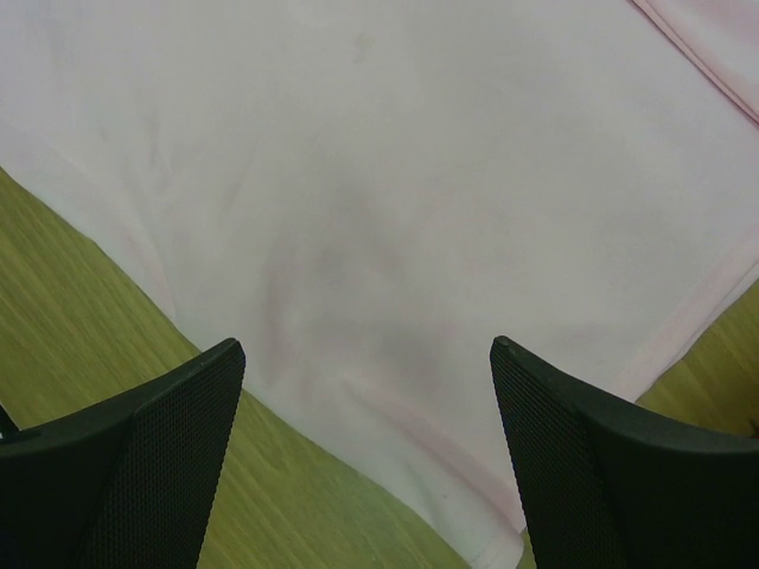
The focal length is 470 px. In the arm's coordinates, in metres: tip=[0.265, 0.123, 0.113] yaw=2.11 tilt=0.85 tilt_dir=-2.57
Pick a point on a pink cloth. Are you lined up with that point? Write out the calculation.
Pink cloth: at (715, 32)
Spot straight below the gripper: (379, 318)
Gap right in the picture ~ 0.174 m
Gap up in the picture ~ 0.144 m
Picture right, in the arm's axes = (cos(yaw), sin(yaw)) = (cos(2.11), sin(2.11)) = (-0.513, 0.858)
Picture up, in the arm's axes = (-sin(yaw), cos(yaw)) = (-0.858, -0.513)
Move = gap right * picture right + gap up * picture up = 0.174 * (-0.513, 0.858) + 0.144 * (-0.858, -0.513) = (-0.213, 0.075) m
Goal = tip + move = (0.265, 0.123) + (-0.213, 0.075) = (0.052, 0.198) m
Distance to move = sqrt((-0.213)**2 + 0.075**2) = 0.226 m
Lined up (within 0.02 m)? 0.226 >= 0.02, so no
